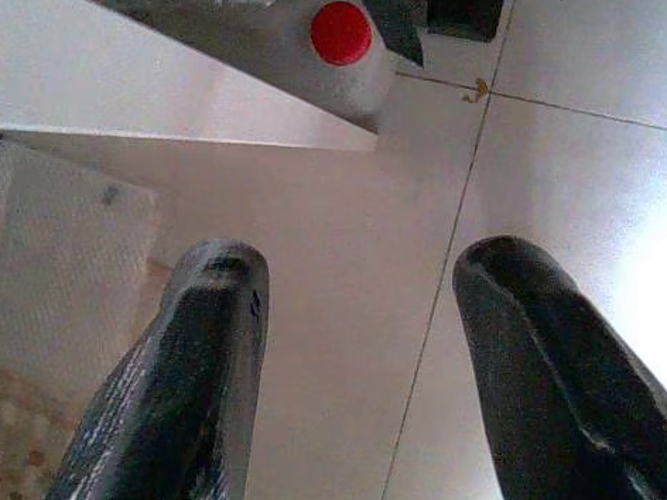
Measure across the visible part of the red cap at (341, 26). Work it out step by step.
True size: about 4.3 cm
Edges: (341, 0), (341, 65)
Size in pixels = 65 - 0 = 65 px
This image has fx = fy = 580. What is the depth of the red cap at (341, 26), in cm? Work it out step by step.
Depth = focal length * true size / size in pixels = 580 * 4.3 / 65 = 38.4 cm
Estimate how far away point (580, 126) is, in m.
0.61
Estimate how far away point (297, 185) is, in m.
0.68
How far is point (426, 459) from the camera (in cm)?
69.0
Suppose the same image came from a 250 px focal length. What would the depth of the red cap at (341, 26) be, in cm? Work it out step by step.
Depth = focal length * true size / size in pixels = 250 * 4.3 / 65 = 16.5 cm
